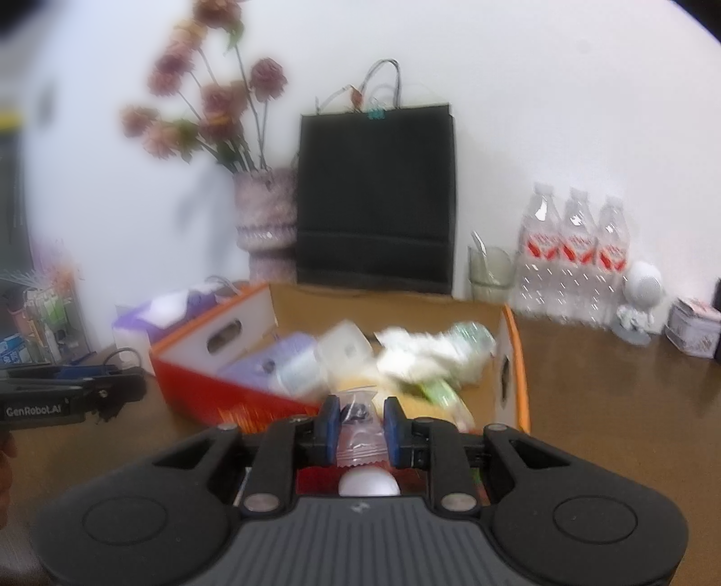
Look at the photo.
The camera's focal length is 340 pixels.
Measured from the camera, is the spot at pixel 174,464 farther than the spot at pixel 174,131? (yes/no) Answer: No.
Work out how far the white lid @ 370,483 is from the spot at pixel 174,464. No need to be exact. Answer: Approximately 7 in.
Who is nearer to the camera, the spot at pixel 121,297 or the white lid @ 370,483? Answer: The white lid @ 370,483.
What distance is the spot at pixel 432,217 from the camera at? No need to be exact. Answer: Approximately 18 in.
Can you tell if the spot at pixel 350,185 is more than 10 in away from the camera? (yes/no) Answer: Yes.
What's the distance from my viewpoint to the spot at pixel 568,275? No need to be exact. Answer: Approximately 18 in.
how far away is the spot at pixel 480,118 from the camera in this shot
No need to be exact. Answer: Approximately 18 in.
